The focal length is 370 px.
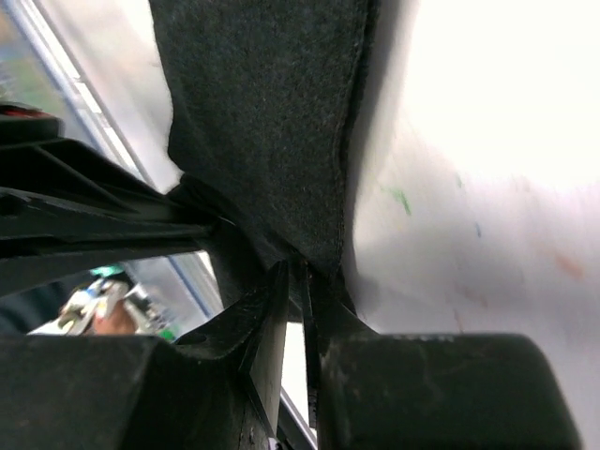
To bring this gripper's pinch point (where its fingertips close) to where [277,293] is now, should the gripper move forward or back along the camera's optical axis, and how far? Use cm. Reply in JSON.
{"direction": "back", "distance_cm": 3.0}

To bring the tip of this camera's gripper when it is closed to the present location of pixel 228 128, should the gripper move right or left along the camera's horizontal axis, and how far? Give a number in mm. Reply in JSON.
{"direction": "left", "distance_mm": 23}

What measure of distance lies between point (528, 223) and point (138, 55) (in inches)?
6.49

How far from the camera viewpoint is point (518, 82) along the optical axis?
2.39 inches

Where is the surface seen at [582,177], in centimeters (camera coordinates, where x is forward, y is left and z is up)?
(6.2, -4.7, 0.8)

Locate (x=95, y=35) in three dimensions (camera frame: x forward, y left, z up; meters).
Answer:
(0.185, 0.108, 0.095)

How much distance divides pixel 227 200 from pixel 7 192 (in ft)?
0.26

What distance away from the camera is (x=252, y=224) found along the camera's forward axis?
163 millimetres

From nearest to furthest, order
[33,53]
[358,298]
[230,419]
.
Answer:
[230,419] < [358,298] < [33,53]

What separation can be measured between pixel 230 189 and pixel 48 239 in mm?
70

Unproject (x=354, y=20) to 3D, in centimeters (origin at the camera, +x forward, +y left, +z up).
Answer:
(7.3, -0.9, 4.0)

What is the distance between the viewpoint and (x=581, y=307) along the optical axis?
75mm

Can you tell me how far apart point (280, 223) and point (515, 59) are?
9.7 centimetres

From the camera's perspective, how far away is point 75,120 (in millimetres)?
327

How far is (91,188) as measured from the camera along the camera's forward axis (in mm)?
153

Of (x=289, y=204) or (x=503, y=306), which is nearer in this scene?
(x=503, y=306)

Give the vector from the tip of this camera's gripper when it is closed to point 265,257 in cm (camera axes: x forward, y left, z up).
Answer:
(2.3, 1.4, 0.3)

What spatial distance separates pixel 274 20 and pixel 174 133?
9.3 centimetres

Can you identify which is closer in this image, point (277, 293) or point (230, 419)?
point (230, 419)

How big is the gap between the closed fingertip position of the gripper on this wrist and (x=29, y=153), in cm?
11.8

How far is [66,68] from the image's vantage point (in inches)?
10.29

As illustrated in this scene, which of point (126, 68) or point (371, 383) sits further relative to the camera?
point (126, 68)

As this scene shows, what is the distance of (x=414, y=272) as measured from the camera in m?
0.11

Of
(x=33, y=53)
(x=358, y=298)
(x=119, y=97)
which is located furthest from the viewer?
(x=33, y=53)

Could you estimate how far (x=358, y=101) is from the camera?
87 mm

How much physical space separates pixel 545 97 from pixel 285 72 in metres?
0.06

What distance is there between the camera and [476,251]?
86 mm
